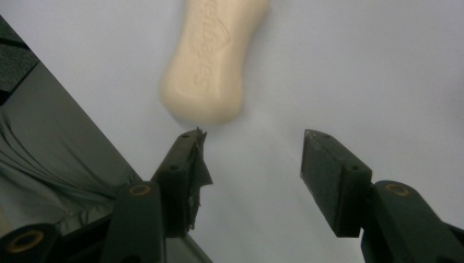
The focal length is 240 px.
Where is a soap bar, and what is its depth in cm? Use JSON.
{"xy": [200, 84], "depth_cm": 12.9}
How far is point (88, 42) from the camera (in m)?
0.164
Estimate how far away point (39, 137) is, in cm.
24.9
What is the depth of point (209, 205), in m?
0.163
